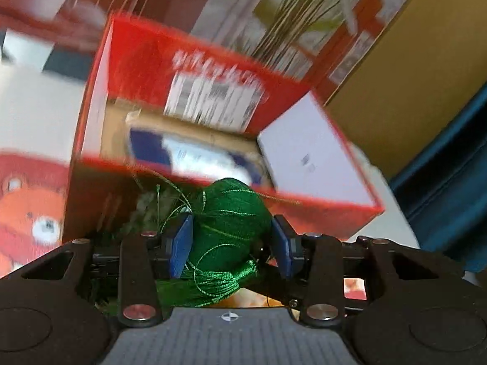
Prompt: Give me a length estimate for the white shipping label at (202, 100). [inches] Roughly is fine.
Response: That's around 5 inches.

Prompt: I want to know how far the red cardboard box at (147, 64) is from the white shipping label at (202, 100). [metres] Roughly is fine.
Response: 0.09 metres or so.

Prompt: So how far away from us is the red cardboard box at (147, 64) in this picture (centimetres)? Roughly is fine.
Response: It's about 37 centimetres away.

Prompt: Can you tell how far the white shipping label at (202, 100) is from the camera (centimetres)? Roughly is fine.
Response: I'd say 43 centimetres.

